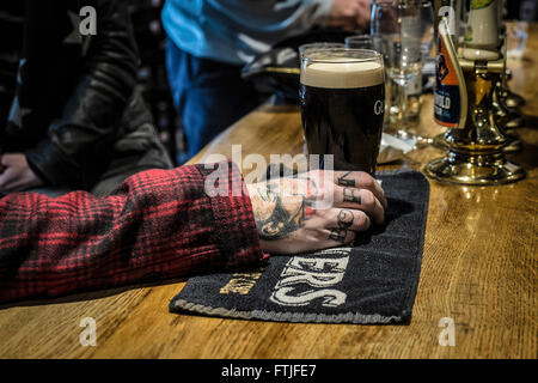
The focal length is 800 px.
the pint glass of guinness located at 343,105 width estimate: 8.7 centimetres
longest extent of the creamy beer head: 8.4 centimetres
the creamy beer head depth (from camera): 82.0 centimetres
